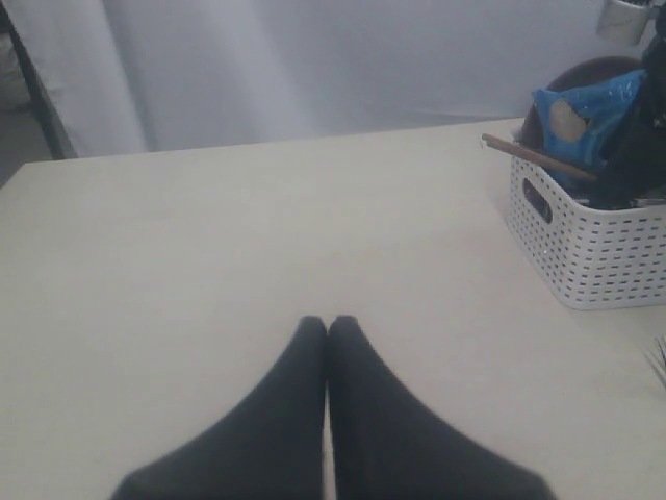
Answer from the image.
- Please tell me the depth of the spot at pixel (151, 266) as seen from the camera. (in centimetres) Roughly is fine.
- It's about 49 centimeters away.
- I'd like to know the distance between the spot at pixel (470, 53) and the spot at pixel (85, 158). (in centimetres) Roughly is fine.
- They're about 58 centimeters apart.
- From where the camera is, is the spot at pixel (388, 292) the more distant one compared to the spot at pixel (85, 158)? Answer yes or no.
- No.
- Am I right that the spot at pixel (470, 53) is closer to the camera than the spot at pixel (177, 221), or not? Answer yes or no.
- No.
